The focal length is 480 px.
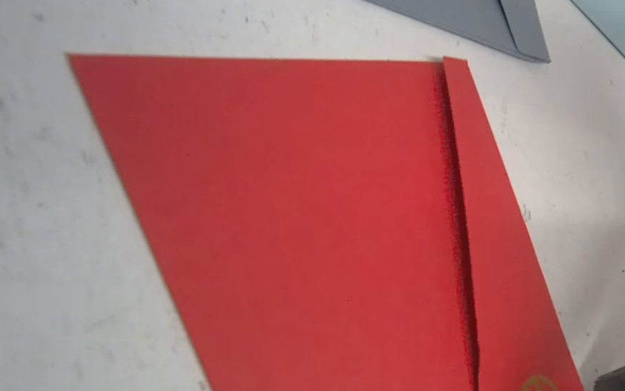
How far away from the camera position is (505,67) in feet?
0.60

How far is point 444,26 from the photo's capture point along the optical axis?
0.17 meters

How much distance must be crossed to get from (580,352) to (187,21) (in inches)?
5.86

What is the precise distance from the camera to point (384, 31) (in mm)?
159

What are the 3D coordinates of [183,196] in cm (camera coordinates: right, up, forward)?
(-2.5, -0.2, 11.2)

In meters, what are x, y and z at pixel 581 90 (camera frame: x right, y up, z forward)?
(0.121, 0.046, 0.208)

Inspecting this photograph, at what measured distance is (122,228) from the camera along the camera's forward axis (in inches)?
4.15

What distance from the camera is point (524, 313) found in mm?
143

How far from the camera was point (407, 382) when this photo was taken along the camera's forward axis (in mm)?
117

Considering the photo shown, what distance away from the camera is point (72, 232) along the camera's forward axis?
0.334 ft

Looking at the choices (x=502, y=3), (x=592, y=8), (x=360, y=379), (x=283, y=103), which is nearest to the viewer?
(x=360, y=379)

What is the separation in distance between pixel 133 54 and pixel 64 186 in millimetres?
31

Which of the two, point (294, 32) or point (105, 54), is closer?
point (105, 54)

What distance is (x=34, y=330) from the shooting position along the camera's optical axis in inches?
3.66

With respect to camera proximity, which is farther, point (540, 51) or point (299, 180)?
point (540, 51)

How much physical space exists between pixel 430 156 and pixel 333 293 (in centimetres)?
5.6

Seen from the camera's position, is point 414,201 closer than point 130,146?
No

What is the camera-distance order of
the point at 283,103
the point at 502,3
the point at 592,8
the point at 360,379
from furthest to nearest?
1. the point at 592,8
2. the point at 502,3
3. the point at 283,103
4. the point at 360,379

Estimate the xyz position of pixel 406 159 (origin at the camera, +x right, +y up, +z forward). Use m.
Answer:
(0.029, 0.009, 0.144)

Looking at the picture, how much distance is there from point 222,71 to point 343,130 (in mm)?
31

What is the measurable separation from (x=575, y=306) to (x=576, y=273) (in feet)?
0.04

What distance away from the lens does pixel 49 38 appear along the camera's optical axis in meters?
0.12

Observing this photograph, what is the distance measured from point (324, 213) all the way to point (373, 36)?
0.06 meters
